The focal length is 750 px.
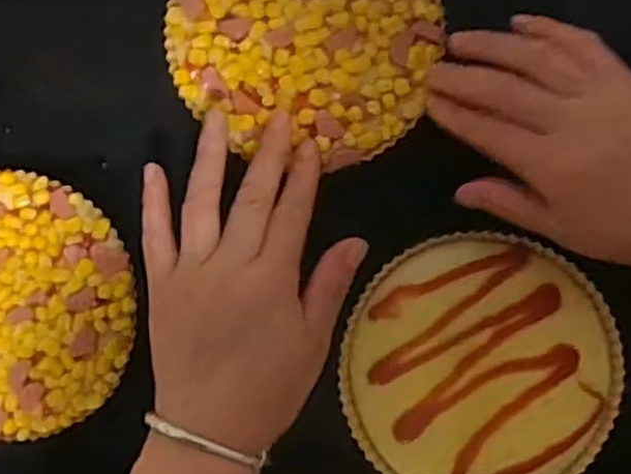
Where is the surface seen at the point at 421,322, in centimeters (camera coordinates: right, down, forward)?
(5.9, 4.7, 41.3)

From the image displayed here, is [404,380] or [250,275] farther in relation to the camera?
[404,380]

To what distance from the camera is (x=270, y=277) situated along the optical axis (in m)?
0.36

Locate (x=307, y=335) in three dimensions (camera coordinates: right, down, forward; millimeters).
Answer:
(-4, 48, 368)

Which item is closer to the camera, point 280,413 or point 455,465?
point 280,413

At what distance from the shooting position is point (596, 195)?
343 millimetres

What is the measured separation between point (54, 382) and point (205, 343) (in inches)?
4.65

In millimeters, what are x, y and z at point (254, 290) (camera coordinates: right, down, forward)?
(-29, 25, 359)

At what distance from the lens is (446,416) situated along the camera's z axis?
0.41m

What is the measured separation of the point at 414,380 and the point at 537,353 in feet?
0.23

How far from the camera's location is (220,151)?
380mm

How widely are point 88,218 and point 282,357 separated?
0.14 metres

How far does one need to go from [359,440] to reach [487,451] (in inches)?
2.77

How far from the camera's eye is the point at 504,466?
0.41 meters

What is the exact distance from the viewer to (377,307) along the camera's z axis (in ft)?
1.36

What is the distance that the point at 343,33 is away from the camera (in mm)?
394

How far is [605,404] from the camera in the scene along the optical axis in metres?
0.40

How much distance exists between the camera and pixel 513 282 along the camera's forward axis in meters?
0.41

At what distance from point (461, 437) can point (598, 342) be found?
0.297 feet

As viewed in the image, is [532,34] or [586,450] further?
[586,450]

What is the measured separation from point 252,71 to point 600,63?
0.18 metres
